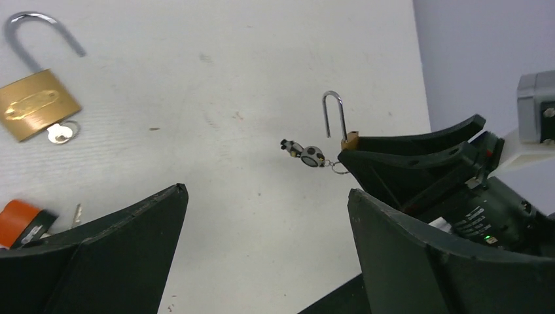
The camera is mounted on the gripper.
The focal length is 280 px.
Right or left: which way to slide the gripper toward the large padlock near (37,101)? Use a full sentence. Measured against the claw, the large padlock near (37,101) lies left.
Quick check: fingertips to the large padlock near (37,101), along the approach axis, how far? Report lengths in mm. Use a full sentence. Counting only the direction the gripper points, the large padlock near (37,101) is ahead of the jaw tips by 148 mm.
